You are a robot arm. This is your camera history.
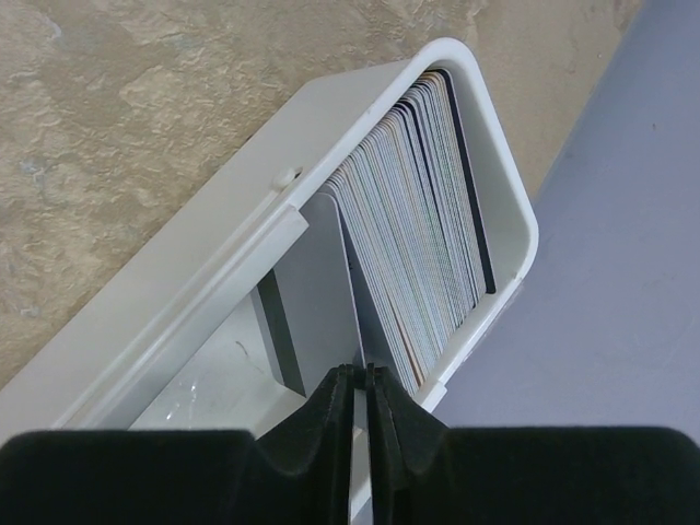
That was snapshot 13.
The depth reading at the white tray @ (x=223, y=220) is 0.128 m.
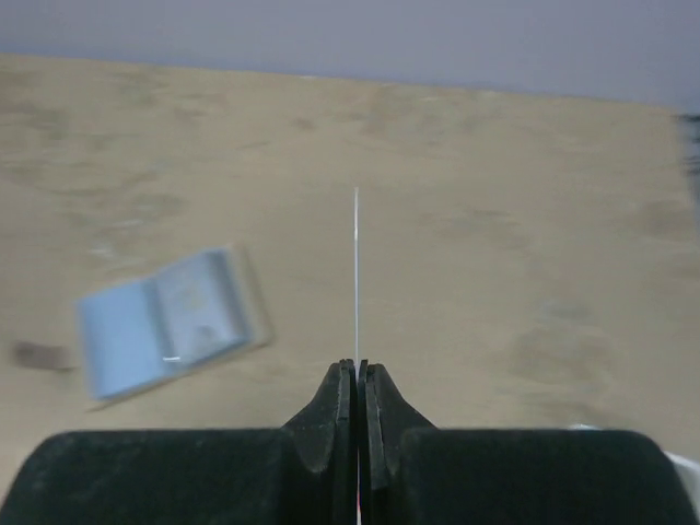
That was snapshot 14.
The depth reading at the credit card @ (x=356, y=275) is 0.438 m.
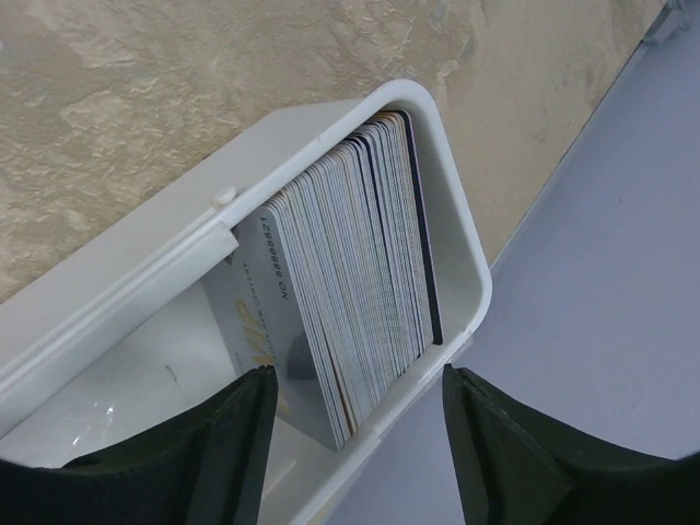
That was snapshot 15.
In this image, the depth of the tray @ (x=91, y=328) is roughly 0.096 m.
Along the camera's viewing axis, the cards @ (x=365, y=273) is 0.143 m out.
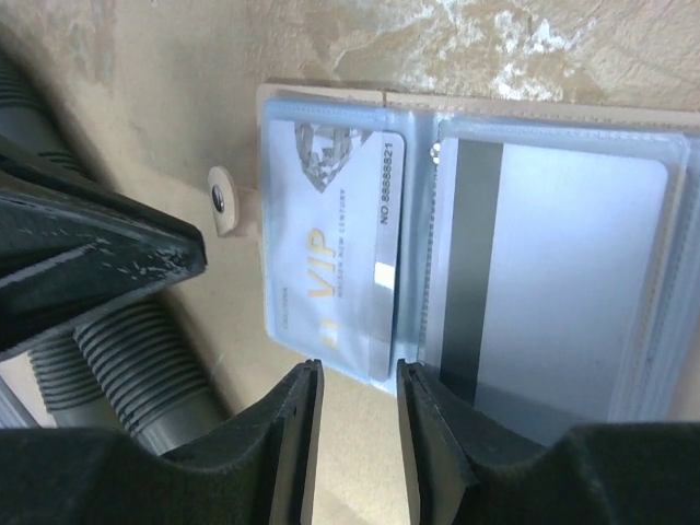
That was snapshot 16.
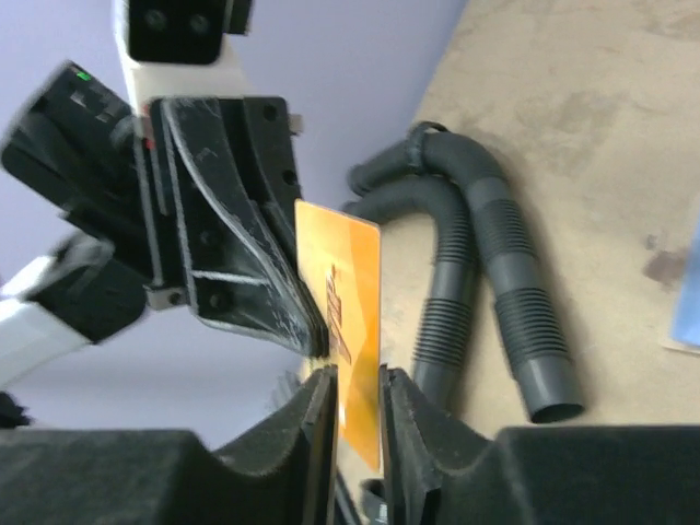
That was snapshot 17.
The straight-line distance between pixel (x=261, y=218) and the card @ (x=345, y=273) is 0.060 m.
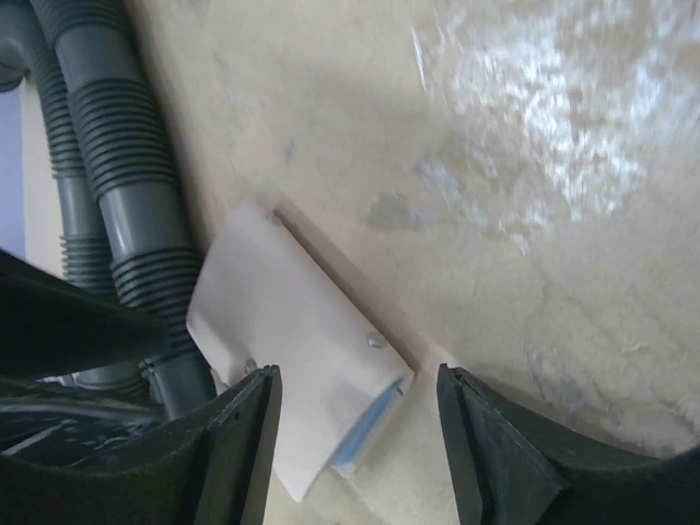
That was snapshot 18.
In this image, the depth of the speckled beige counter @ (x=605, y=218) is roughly 0.119 m.
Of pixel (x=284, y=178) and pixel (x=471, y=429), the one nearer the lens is pixel (x=471, y=429).
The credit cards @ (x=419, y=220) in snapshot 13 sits 0.144 m from the camera.
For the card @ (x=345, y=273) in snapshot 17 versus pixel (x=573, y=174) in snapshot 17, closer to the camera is the card @ (x=345, y=273) in snapshot 17.
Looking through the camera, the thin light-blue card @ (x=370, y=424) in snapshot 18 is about 0.170 m away.
